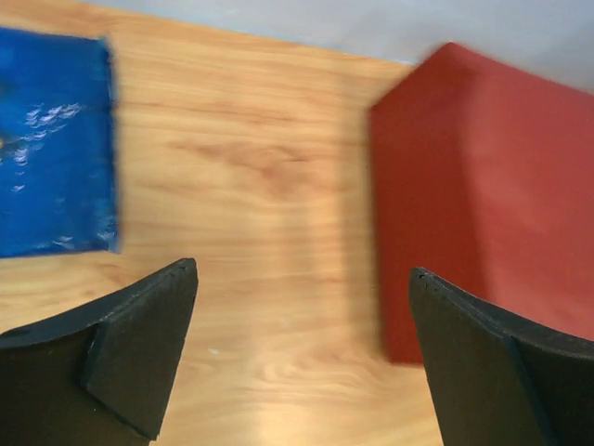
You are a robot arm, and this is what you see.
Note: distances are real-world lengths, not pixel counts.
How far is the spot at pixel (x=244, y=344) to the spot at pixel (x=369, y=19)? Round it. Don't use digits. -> thirty-five centimetres
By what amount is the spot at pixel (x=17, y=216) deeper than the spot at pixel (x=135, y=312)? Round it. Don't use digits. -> fifteen centimetres
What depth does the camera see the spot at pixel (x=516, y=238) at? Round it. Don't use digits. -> twenty-six centimetres
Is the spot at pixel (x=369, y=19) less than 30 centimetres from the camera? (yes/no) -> no
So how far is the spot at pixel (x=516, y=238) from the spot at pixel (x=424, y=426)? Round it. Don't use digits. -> twenty-one centimetres
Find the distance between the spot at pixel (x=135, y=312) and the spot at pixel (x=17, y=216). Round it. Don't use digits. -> twenty-one centimetres
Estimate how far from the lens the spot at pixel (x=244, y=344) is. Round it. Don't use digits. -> thirty centimetres
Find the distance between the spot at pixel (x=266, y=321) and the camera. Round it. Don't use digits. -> thirty-one centimetres
